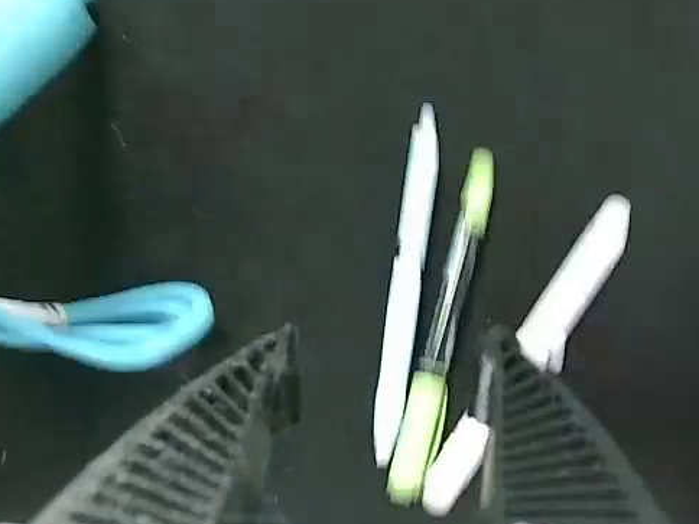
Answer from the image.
(1) Please verify whether the lens is less than 12 cm from the green pen at 454,286. (yes/no)
Solution: No
(2) how far away is the white pen at 405,273 from the white marker at 563,292
Give it in cm. Reply in plain English.
Solution: About 6.1 cm.
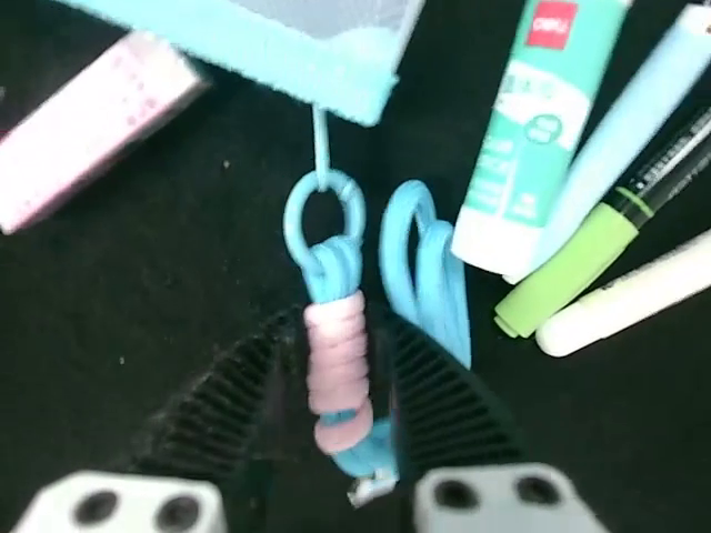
(3) Please verify whether the lens is less than 6.4 cm from the glue stick at 533,133. (yes/no)
Solution: No
(4) how far away is the glue stick at 533,133 from the spot at 403,148
Give it in cm. Reply in plain English.
Solution: About 3.3 cm.
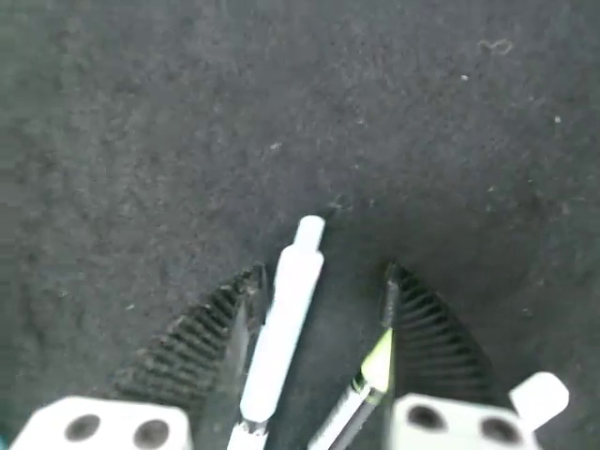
(5) Please verify whether the lens is less than 7 cm from the black bench at 141,112. (yes/no)
Solution: No
(6) how far away is the white pen at 280,319 from the black bench at 141,112
Give it in cm. Reply in plain English.
Solution: About 6.8 cm.
